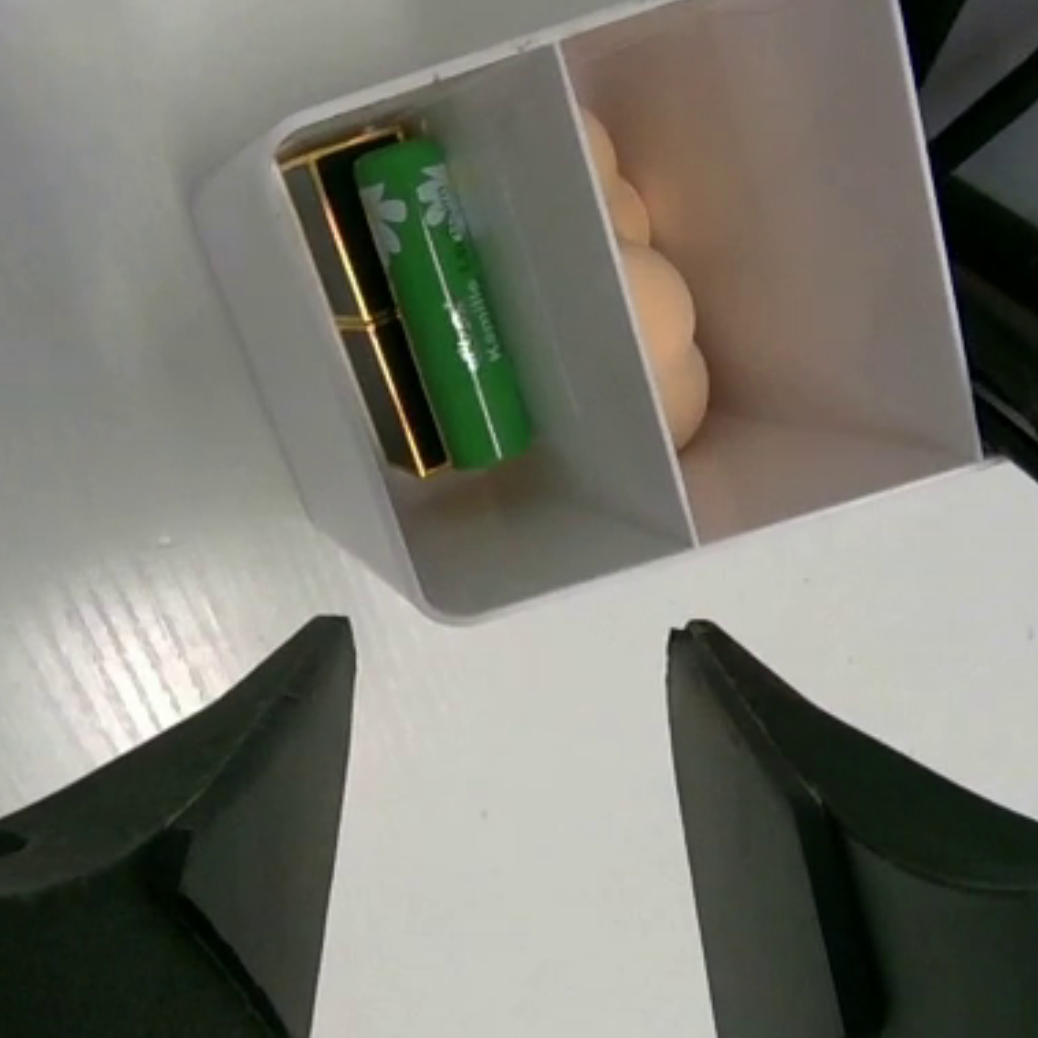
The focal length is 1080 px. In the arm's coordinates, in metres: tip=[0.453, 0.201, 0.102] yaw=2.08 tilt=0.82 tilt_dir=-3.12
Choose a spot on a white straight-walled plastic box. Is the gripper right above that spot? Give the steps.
White straight-walled plastic box: pixel (456, 568)
Spot straight below the gripper: (366, 558)
Gap right in the image: about 0.022 m
Gap up in the image: about -0.005 m
Image right, in the arm's axes = (cos(yaw), sin(yaw)) = (cos(2.08), sin(2.08)) = (-0.487, 0.873)
Image up, in the arm's axes = (-sin(yaw), cos(yaw)) = (-0.873, -0.487)
Move = gap right * image right + gap up * image up = 0.022 * (-0.487, 0.873) + (-0.005) * (-0.873, -0.487) = (-0.006, 0.022) m
New position = tip + move = (0.453, 0.201) + (-0.006, 0.022) = (0.447, 0.223) m
Length of the move = sqrt((-0.006)^2 + 0.022^2) = 0.023 m
Lined up (within 0.02 m)? 0.023 >= 0.02, so no
